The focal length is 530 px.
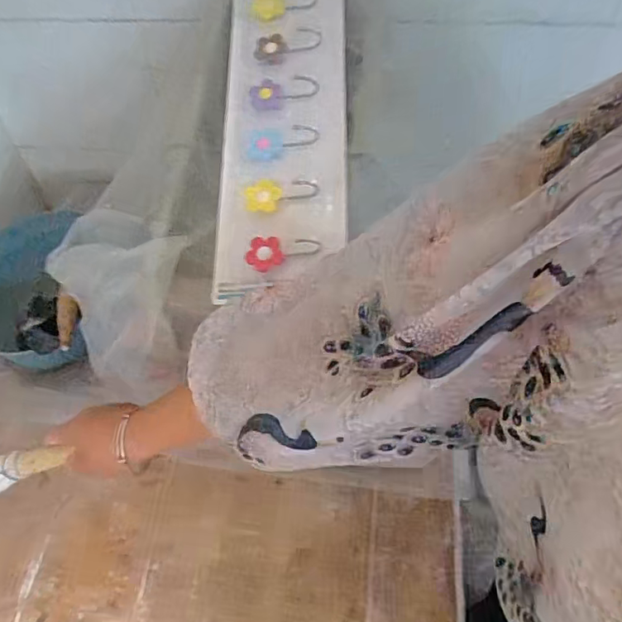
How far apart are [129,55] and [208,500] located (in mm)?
729

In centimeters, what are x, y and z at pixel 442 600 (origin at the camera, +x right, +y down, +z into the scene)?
(14.4, 31.9, 59.9)

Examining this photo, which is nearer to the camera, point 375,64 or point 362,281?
point 362,281

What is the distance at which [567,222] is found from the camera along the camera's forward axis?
20.5 cm

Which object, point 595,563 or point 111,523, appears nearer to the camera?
point 595,563

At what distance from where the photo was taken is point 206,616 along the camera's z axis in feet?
1.931

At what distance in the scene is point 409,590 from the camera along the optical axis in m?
0.608

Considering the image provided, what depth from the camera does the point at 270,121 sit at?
590 mm

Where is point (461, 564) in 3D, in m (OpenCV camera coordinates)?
(0.170, 0.287, 0.618)

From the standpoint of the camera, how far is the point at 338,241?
570 millimetres

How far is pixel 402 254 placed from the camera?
1.072ft

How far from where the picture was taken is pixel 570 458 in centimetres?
28.4

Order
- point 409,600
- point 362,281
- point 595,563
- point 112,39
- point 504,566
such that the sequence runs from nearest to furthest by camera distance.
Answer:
point 595,563, point 362,281, point 504,566, point 409,600, point 112,39

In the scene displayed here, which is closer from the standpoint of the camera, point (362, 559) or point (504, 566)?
point (504, 566)

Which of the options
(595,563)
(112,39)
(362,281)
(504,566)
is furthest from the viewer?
(112,39)

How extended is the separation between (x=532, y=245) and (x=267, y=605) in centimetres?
54.0

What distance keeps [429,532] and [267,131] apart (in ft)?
1.644

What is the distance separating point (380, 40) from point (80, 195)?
768 millimetres

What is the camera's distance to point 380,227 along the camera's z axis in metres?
0.350

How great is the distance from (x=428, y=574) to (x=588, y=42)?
0.733m

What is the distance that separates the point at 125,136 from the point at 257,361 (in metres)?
0.807

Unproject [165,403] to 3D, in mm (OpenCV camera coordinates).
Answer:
(-145, 90, 514)

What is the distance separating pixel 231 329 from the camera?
0.433 metres
